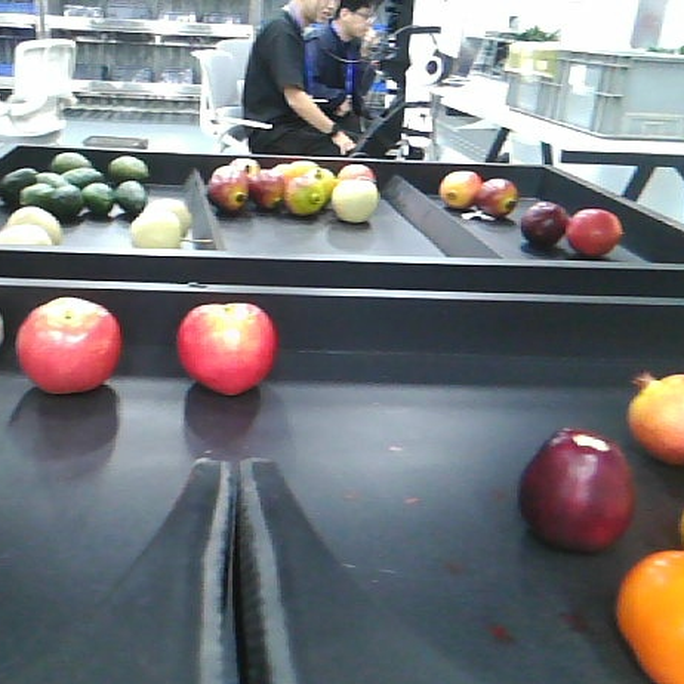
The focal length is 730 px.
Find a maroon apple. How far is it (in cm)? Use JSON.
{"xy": [576, 490], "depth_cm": 50.8}
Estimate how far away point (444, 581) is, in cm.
50.7
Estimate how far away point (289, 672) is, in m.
0.064
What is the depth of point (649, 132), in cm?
203.1
